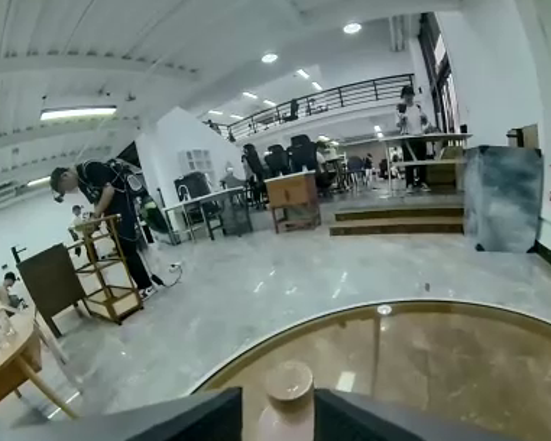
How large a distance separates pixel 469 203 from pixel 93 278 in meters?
3.71

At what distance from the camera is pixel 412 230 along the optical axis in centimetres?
200.0

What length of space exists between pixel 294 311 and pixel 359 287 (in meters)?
0.43

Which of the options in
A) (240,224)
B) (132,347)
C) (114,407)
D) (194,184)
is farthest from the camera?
(194,184)

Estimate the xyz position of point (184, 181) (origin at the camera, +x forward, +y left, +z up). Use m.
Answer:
(4.189, 1.750, 0.803)

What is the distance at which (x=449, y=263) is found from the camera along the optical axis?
4.069ft

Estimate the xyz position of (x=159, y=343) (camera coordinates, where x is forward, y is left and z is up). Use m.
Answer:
(1.021, 0.673, -0.660)

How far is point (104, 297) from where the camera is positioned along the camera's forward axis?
5.165 ft

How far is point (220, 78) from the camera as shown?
11.992 feet

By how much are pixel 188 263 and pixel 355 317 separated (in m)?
2.57

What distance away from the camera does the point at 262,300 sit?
1295mm

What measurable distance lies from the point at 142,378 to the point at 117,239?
1.08 m

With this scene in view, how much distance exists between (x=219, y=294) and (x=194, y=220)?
3.05m

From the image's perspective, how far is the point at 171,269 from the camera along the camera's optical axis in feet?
7.94

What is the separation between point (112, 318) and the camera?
129.6 centimetres

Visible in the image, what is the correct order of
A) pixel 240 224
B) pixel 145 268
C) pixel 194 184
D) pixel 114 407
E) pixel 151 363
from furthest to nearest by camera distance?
pixel 194 184, pixel 240 224, pixel 145 268, pixel 151 363, pixel 114 407

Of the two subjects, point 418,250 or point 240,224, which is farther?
point 240,224

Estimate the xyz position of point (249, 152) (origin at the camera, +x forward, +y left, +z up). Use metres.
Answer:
(3.724, 0.431, 1.145)

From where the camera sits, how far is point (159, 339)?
1061mm

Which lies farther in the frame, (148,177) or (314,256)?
(148,177)

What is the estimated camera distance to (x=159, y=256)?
3.37 metres

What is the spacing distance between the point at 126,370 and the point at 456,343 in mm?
1330

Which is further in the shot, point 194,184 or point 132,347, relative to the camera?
point 194,184
